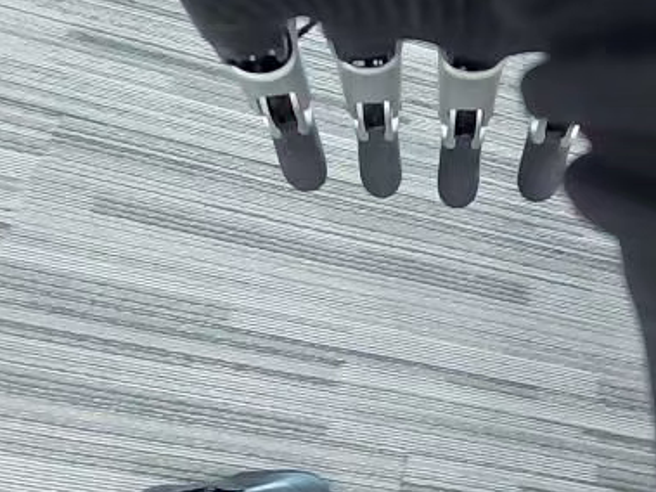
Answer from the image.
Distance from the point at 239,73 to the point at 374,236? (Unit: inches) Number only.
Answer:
19.8
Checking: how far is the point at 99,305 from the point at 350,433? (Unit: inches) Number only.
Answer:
11.1
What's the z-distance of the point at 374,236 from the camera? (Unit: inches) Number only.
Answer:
24.6
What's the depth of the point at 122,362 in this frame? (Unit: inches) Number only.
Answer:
21.8
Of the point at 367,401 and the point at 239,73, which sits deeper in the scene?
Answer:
point at 367,401
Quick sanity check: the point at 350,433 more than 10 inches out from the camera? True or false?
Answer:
true
